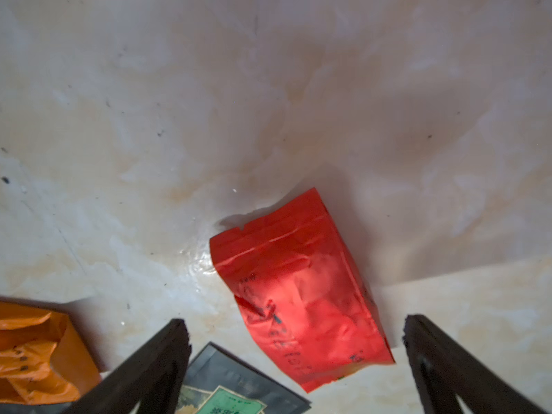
Quick one: depth of the spot at pixel (222, 302)? Round it.
About 0.13 m from the camera.
Where along the depth axis is the spot at pixel (229, 149), counting from the camera? Round it.
Estimated at 0.10 m.
Can you see whether the spot at pixel (194, 186) or the spot at pixel (352, 109) is farther from the camera?
The spot at pixel (194, 186), it's more distant.
